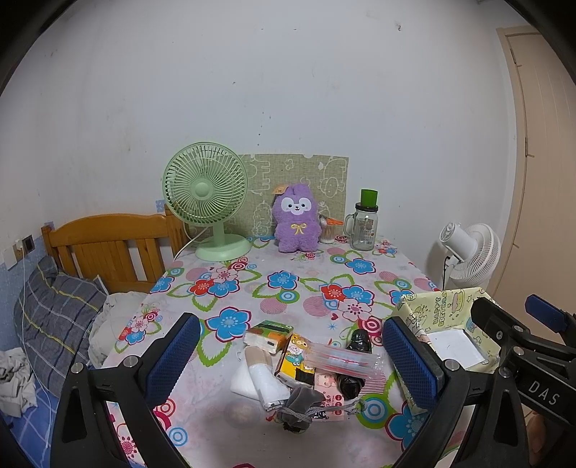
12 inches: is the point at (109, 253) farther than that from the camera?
yes

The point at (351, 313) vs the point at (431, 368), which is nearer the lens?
the point at (431, 368)

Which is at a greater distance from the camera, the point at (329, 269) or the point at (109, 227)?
the point at (109, 227)

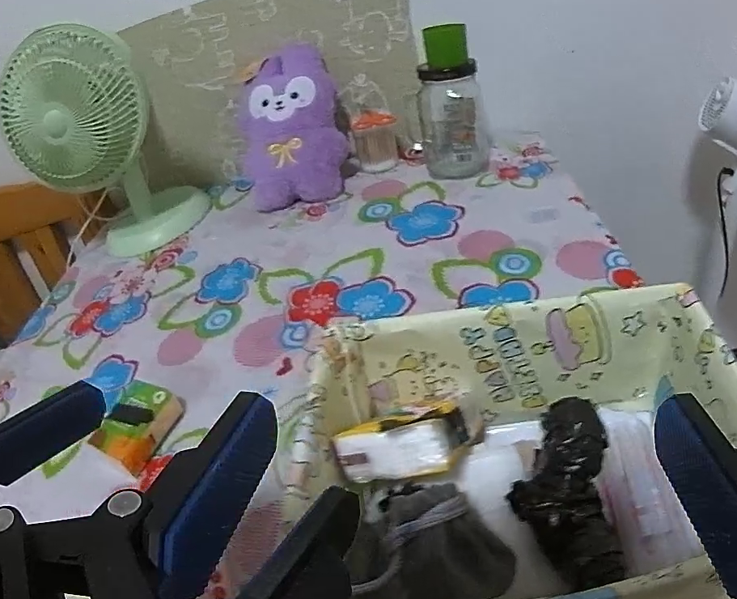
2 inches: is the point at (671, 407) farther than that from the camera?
yes

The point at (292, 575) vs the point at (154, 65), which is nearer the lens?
the point at (292, 575)

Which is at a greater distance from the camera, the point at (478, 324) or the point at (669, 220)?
the point at (669, 220)

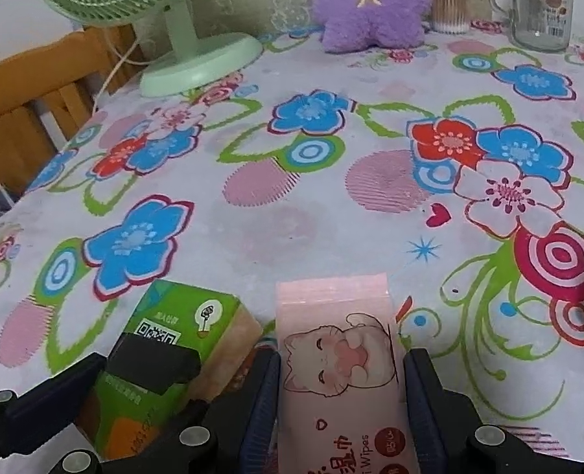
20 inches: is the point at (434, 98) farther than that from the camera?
no

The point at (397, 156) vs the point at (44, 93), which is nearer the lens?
the point at (397, 156)

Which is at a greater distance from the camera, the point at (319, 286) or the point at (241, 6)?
the point at (241, 6)

